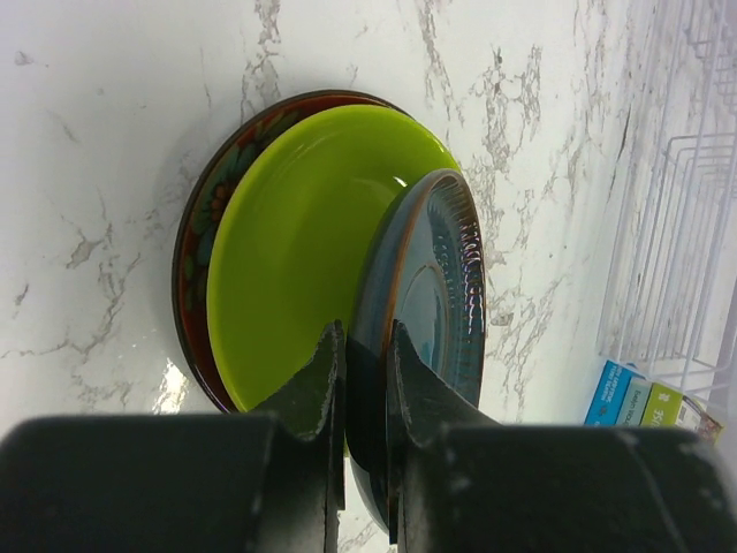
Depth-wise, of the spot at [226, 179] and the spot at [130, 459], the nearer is the spot at [130, 459].
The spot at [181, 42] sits one hundred sixty-three millimetres from the camera.
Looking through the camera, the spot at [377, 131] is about one hundred ninety-two millimetres away.
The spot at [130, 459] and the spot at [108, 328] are one hundred fifty millimetres apart.
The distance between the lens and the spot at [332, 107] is one hundred eighty-three millimetres.
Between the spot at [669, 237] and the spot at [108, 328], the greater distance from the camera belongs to the spot at [669, 237].
